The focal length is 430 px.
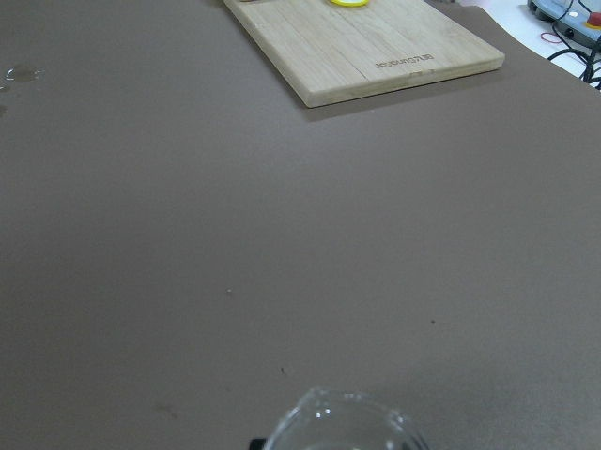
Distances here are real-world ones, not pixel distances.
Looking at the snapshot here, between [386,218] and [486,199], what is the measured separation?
0.09 m

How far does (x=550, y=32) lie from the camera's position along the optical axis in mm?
814

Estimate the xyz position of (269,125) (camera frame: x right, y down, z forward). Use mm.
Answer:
(-28, -88, 387)

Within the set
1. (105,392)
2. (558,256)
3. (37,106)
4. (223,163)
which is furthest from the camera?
(37,106)

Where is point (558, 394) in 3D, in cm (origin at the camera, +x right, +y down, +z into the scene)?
(14.1, 9.4, 23.7)

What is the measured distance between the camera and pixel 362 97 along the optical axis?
42.4 centimetres

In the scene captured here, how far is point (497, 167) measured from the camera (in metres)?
0.37

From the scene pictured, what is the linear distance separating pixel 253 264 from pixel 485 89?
1.071 ft

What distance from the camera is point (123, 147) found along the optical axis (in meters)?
0.35

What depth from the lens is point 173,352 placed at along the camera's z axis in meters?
0.24

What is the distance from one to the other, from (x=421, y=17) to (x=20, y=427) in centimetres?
54.8

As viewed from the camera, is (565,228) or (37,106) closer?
(565,228)

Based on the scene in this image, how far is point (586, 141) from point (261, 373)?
366 mm

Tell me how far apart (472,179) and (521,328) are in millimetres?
136

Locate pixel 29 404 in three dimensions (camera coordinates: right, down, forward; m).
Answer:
(-0.136, 0.091, 0.216)

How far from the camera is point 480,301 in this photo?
0.28 meters

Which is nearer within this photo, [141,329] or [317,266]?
[141,329]

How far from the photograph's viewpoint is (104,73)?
0.43 metres

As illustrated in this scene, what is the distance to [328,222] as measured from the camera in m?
0.31

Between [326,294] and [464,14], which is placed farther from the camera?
[464,14]

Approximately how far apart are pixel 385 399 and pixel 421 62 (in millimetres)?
348

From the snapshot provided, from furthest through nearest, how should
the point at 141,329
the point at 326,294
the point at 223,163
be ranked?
the point at 223,163 → the point at 326,294 → the point at 141,329

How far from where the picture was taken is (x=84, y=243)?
286 millimetres
